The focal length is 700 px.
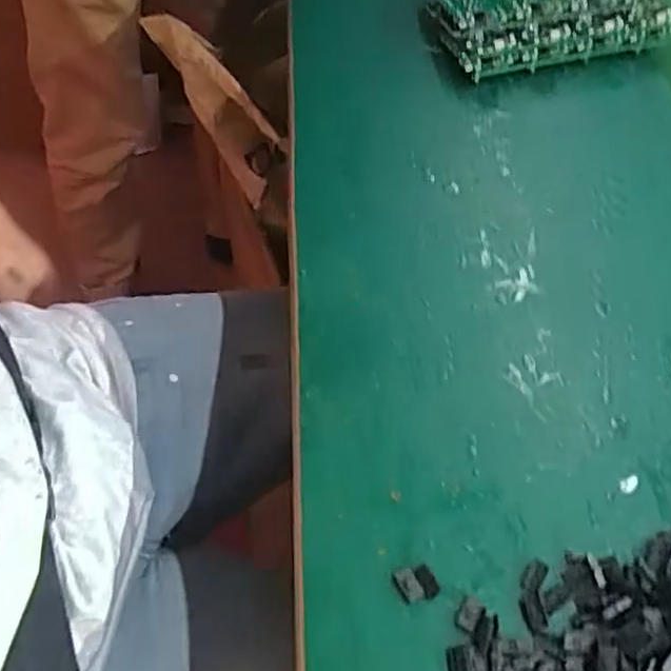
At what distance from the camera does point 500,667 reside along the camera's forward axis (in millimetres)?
310

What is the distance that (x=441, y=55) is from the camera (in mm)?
547

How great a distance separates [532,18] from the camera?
0.521 m

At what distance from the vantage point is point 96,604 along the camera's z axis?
383 millimetres

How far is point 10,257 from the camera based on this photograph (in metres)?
0.560

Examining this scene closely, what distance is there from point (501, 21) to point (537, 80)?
5.5cm

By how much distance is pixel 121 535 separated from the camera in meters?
0.411

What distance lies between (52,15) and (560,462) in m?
0.762

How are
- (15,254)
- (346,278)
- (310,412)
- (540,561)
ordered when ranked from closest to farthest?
1. (540,561)
2. (310,412)
3. (346,278)
4. (15,254)

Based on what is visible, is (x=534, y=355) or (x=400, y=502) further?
(x=534, y=355)

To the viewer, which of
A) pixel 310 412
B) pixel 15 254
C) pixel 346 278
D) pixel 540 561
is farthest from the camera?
pixel 15 254

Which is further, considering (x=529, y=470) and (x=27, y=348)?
(x=27, y=348)

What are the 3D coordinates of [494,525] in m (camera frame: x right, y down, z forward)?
(0.077, 0.088, 0.347)

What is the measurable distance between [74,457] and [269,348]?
0.602ft

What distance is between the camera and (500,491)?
355 mm

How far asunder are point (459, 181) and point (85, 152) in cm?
64.5

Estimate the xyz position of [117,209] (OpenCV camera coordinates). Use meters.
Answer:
(-0.430, -0.258, 1.363)

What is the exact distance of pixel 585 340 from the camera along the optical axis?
0.402 meters

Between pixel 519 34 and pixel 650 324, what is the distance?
0.858ft

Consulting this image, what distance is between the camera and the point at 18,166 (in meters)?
1.449

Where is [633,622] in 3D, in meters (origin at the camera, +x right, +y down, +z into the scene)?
(0.127, 0.119, 0.312)

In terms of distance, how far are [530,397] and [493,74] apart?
0.265m

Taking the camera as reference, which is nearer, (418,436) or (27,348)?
(418,436)
